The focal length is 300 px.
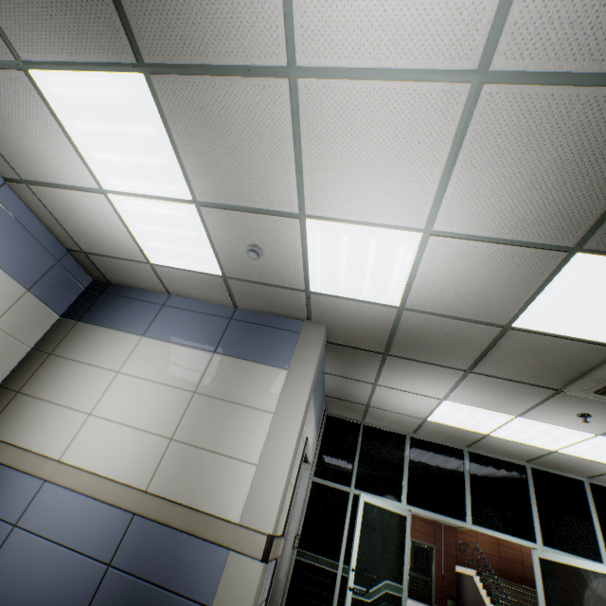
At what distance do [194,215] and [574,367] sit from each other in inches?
163

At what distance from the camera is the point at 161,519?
261 cm

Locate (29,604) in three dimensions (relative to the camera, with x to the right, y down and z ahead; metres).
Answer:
(-2.13, 2.35, 2.37)

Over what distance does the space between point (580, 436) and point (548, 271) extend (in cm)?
355

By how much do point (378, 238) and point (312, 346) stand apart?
1.58m

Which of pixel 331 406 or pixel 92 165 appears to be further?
pixel 331 406

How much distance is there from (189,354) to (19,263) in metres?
2.21

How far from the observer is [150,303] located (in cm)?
414

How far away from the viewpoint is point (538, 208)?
1.98m

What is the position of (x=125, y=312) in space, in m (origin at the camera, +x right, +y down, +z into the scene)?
(-2.38, 0.13, 4.07)

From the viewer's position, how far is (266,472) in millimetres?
2809

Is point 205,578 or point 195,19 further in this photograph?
point 205,578

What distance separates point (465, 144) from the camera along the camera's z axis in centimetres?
180

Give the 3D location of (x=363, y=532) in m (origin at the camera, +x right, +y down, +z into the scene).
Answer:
(0.97, 3.71, 4.89)

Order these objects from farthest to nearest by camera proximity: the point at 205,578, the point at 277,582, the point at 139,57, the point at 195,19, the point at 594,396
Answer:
1. the point at 277,582
2. the point at 594,396
3. the point at 205,578
4. the point at 139,57
5. the point at 195,19

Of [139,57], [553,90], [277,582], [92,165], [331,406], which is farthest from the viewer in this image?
[331,406]

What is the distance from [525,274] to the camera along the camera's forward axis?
7.88 ft

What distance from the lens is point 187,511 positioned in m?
2.63

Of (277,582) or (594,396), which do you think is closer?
(594,396)

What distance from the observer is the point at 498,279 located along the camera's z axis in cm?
252

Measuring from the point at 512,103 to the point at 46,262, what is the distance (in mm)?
4878

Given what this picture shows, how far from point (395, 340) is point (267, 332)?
155 cm

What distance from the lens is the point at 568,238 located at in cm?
208
